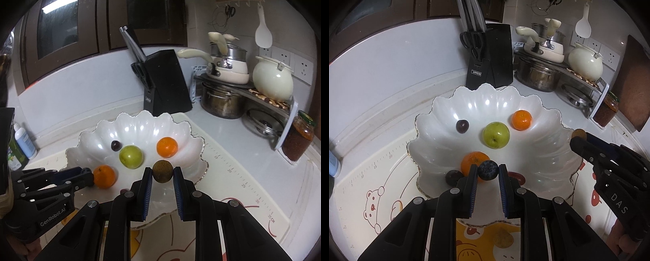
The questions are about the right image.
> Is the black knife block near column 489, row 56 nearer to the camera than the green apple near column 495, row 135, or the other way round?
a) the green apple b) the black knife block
a
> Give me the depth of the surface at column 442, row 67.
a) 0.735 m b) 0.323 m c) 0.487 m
b
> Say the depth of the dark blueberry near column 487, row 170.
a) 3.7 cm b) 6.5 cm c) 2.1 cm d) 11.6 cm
d
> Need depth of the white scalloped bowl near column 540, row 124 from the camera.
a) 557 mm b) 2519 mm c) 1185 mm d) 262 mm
d
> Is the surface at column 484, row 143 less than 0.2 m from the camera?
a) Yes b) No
b
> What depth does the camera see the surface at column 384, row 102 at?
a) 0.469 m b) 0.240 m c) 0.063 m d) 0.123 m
b
